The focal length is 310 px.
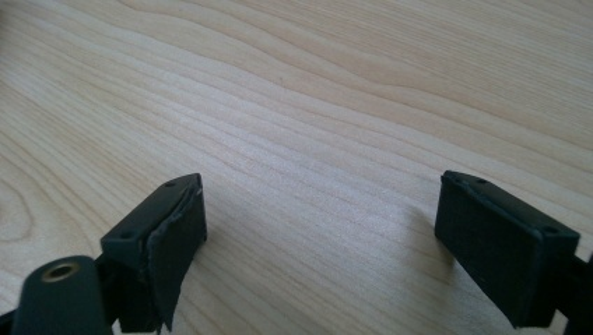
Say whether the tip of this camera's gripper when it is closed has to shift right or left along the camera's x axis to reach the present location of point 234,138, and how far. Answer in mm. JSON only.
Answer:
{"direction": "left", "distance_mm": 33}

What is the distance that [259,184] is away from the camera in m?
0.110

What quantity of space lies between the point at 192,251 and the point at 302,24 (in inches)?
4.98

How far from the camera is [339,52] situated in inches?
5.72

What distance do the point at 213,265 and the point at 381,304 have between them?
53 mm

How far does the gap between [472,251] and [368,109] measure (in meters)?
0.072

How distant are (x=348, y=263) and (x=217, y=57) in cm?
10.9

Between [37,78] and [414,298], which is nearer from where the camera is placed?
[414,298]

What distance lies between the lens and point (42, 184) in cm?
11.0

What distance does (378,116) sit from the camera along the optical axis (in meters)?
0.126

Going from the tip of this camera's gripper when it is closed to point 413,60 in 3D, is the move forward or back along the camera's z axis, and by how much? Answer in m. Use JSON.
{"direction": "forward", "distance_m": 0.030}

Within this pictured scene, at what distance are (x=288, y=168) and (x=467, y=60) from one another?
0.102 meters

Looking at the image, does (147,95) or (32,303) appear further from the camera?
(147,95)

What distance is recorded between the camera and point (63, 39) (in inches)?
5.89

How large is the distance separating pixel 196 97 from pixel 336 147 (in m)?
0.064

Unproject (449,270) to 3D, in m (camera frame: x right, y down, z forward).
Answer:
(0.049, 0.033, 0.096)

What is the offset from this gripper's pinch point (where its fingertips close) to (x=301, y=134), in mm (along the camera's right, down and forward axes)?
(-7, -20, 9)

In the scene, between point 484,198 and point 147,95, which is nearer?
point 484,198

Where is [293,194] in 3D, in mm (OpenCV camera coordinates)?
(-1, 10, 109)

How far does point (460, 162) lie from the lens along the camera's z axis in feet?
0.378

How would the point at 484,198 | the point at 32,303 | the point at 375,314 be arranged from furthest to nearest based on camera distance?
the point at 375,314 → the point at 484,198 → the point at 32,303

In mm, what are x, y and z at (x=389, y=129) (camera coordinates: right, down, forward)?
(38, -15, 123)

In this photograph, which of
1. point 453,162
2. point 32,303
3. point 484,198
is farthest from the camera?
point 453,162

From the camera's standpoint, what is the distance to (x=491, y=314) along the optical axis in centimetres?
8.9

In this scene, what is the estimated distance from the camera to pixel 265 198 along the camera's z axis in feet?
0.354

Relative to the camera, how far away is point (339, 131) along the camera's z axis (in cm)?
12.2

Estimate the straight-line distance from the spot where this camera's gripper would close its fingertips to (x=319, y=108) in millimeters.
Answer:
35
